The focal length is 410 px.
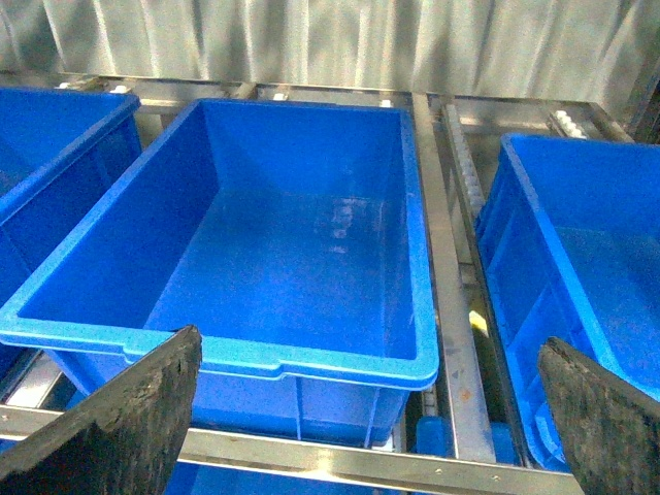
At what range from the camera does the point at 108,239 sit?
429mm

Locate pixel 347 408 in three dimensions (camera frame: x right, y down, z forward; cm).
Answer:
(1.5, 13.5, 35.9)

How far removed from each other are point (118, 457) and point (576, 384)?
0.293 ft

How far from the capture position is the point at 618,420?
0.248 feet

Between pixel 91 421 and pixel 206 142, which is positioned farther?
pixel 206 142

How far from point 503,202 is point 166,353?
1.864 ft

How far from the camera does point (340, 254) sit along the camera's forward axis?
0.637 meters

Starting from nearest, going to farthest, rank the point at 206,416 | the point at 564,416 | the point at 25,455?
the point at 25,455, the point at 564,416, the point at 206,416

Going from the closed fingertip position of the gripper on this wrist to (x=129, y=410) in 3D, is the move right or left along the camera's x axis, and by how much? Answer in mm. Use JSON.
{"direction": "left", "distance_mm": 43}

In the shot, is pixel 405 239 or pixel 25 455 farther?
pixel 405 239

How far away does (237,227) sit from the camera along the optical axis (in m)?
0.678

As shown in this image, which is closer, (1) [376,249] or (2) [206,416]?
(2) [206,416]

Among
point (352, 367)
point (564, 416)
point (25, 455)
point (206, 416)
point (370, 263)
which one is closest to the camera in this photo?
point (25, 455)

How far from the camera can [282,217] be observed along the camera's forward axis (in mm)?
705

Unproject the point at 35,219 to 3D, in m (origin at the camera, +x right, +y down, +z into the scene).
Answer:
(-0.340, -0.041, 0.472)

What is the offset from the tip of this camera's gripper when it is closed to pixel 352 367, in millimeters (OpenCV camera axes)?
(7, 58, 188)

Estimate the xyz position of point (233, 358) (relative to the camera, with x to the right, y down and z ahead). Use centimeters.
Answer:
(-6.8, 7.3, 29.0)

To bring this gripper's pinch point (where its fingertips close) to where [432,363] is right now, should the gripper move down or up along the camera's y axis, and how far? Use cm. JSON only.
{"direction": "down", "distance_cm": 5.6}

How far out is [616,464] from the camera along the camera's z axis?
0.076 meters

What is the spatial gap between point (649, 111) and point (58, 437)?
1226mm

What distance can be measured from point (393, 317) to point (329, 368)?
202mm

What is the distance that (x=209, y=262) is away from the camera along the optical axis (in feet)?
2.003

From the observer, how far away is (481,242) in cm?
61.8

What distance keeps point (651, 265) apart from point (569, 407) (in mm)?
731

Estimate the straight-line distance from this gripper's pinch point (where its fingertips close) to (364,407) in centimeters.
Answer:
27.7

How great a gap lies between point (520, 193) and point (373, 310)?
0.238m

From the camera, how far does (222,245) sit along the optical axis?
2.105 feet
